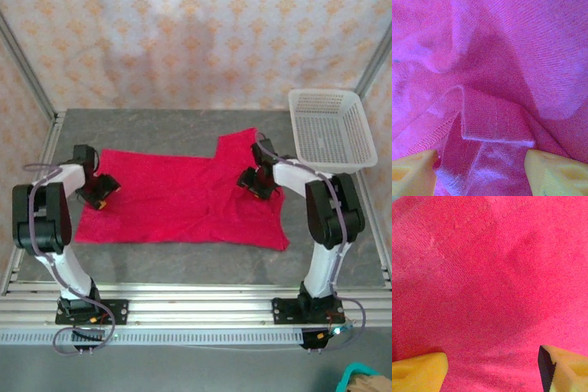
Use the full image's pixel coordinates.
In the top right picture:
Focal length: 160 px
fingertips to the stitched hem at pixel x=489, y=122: 27 mm
